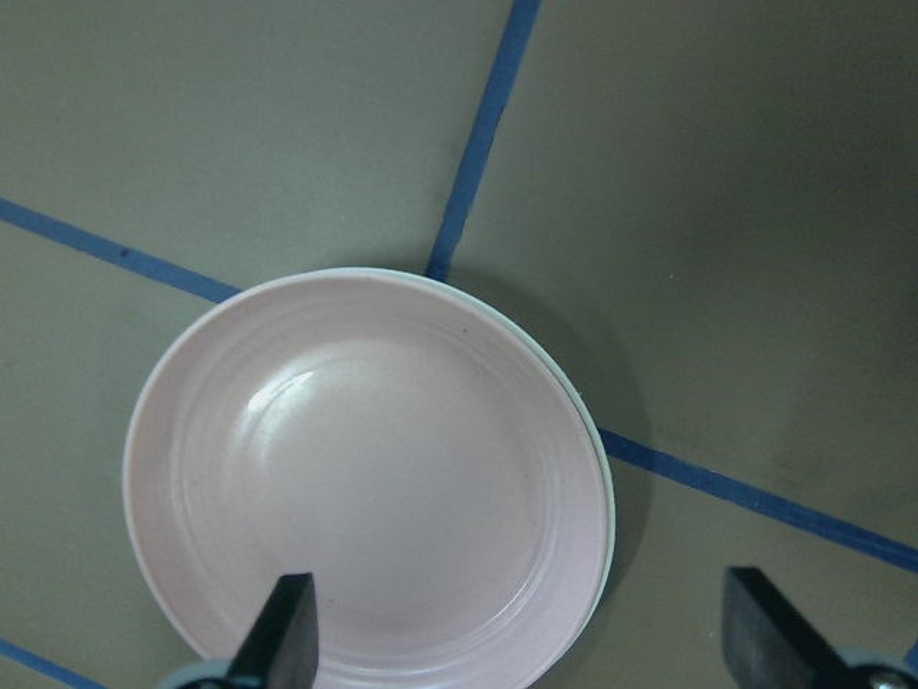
Do I correct left or right to get aligned with the cream plate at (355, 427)?
left
From the tips of the fingers, how far forward along the approach axis is the cream plate?
approx. 13.3 centimeters
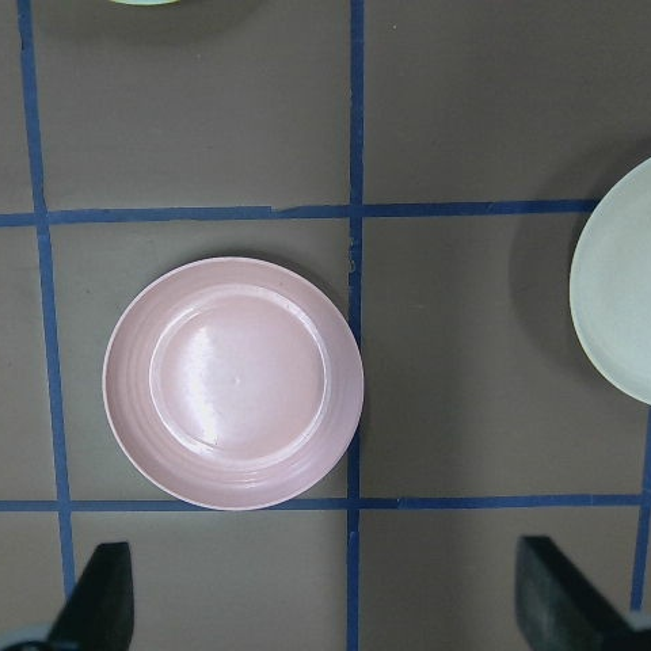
Do I correct left or right to get aligned with the pink plate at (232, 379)?
left
From the tips of the fingers, how far forward along the approach axis is the pink plate?
approx. 34.8 centimeters
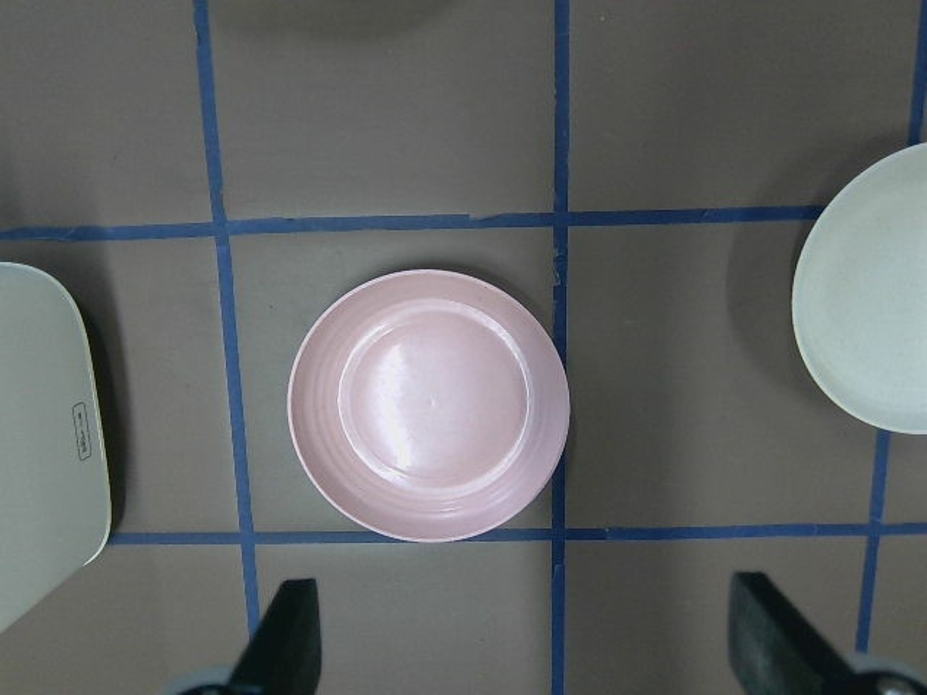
Do I correct left or right to get aligned with the pink plate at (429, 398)?
left
From the tips of the fingers, how far forward along the approach axis is the pink plate?
approx. 34.3 centimeters
